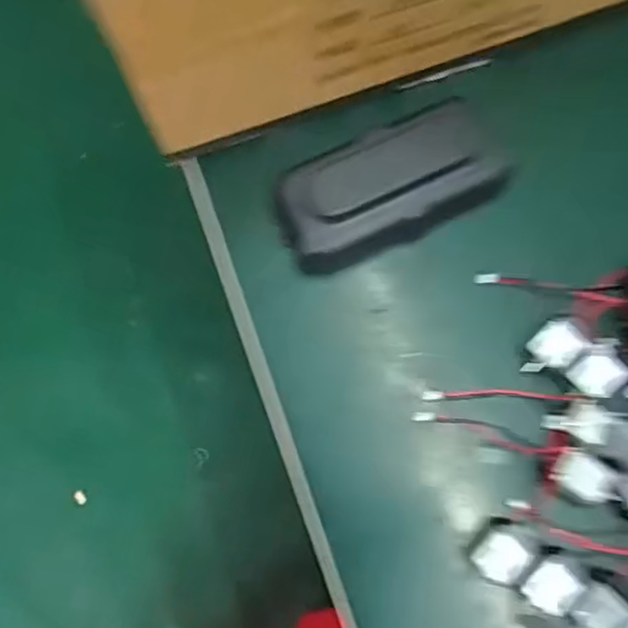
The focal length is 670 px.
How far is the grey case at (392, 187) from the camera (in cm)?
31.2
